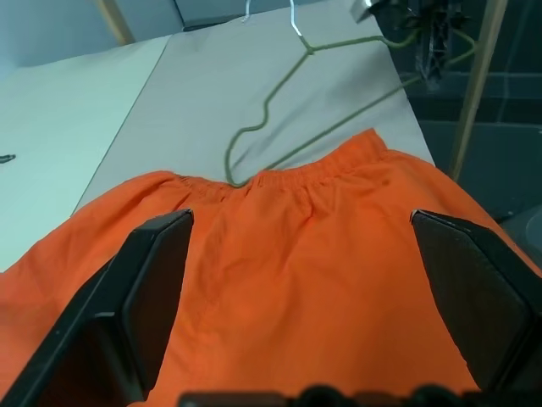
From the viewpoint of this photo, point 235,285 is 25 cm away.
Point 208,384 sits 21 cm from the camera.
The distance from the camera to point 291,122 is 40 cm.
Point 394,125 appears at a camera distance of 35 cm.
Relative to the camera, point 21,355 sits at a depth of 25 cm.
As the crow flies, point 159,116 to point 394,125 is 32 cm.
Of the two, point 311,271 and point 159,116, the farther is point 159,116.
